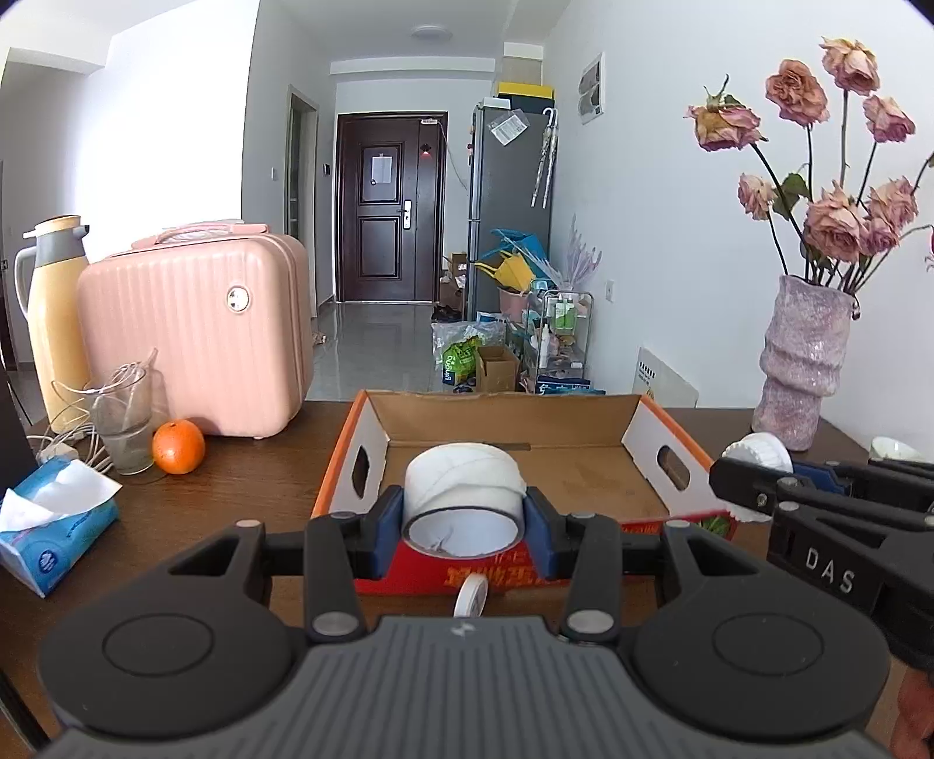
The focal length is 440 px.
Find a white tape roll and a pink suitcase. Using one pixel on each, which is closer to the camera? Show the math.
White tape roll: at (465, 491), depth ≈ 13.4 cm
Pink suitcase: at (222, 304), depth ≈ 40.9 cm
Comparison: 13.4 < 40.9
Closer to the camera: white tape roll
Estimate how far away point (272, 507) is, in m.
0.382
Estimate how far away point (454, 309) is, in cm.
403.3
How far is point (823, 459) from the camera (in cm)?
48.3
